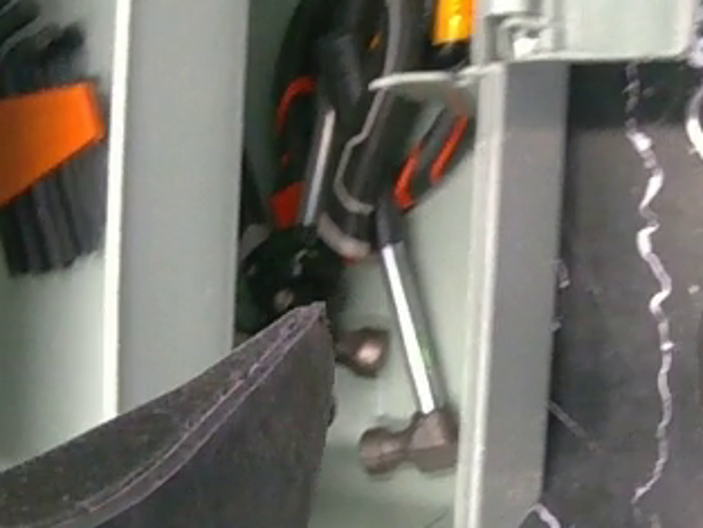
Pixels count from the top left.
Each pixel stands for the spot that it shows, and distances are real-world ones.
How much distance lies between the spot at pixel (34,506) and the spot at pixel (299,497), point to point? roughly 56 mm
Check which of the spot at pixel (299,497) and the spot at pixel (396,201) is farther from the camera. the spot at pixel (396,201)
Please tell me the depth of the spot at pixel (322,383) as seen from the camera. roughly 145 mm
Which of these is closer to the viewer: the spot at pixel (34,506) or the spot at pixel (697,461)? the spot at pixel (34,506)
